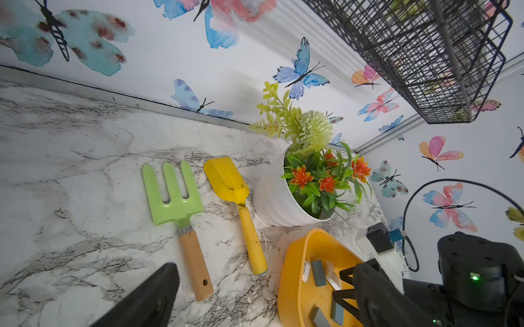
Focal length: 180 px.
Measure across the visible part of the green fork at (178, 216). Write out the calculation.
Real size ~ 18.9 cm
Endpoints: (165, 162), (198, 300)
Size in pixels = sqrt((198 - 165)**2 + (300 - 162)**2) = 142 px
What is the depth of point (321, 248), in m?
0.378
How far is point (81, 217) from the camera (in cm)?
21.2
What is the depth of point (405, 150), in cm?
73.0
